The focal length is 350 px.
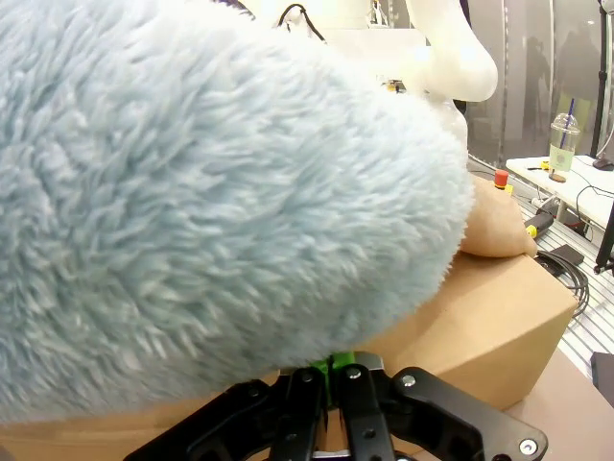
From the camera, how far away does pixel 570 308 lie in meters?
0.17

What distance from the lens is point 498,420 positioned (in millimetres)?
72

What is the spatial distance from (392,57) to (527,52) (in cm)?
151.5

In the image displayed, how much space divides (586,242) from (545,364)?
67.8 centimetres

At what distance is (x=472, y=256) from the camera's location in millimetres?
225

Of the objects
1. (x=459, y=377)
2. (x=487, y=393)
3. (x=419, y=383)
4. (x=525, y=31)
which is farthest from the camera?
(x=525, y=31)

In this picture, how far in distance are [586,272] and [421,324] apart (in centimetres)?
64.0

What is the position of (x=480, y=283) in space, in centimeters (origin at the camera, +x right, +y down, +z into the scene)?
(11.1, 3.1, 19.8)

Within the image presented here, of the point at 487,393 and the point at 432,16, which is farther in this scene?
the point at 432,16

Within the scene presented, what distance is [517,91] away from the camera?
2.60 m

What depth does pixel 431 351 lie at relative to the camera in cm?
15.9

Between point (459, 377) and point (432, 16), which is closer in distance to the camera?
point (459, 377)

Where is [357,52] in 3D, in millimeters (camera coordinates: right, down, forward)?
(347, -1189, 2052)

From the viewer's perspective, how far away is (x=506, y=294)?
7.33 inches

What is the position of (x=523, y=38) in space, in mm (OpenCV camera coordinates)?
(1930, -1717, 2281)

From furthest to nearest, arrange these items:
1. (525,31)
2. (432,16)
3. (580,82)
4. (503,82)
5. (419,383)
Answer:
1. (503,82)
2. (525,31)
3. (580,82)
4. (432,16)
5. (419,383)

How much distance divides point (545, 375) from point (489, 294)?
0.13m

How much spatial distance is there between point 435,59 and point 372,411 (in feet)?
2.12

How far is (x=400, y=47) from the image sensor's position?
74.18 inches

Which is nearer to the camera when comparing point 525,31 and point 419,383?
point 419,383

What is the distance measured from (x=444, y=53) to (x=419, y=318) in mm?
550

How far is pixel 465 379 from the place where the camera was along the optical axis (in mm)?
160

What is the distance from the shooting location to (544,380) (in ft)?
0.74
